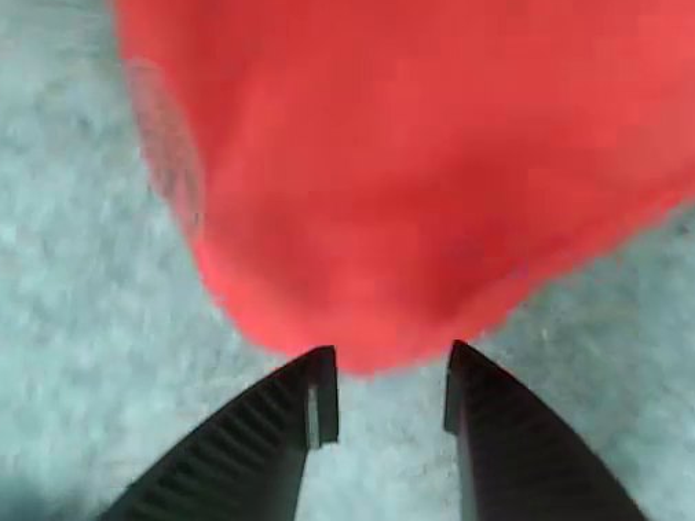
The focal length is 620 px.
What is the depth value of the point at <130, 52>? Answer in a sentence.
The distance from the camera to the point at <130, 52> is 0.150 metres.
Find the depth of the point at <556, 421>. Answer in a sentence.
From the viewpoint of this photo, the point at <556, 421> is 0.102 metres away.
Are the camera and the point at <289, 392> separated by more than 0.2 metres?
No.
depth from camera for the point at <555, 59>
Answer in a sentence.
Looking through the camera, the point at <555, 59> is about 0.149 metres away.
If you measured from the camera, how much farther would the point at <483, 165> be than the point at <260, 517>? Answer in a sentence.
How much farther the point at <483, 165> is than the point at <260, 517> from the camera: 0.073 metres.
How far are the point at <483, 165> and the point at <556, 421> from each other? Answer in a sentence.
The point at <556, 421> lies at a distance from the point at <483, 165> of about 0.077 metres.
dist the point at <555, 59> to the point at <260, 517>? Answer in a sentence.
The straight-line distance between the point at <555, 59> and the point at <260, 517> is 0.122 metres.
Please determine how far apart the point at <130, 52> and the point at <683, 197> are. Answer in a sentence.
The actual distance between the point at <130, 52> and the point at <683, 197> is close to 0.145 metres.
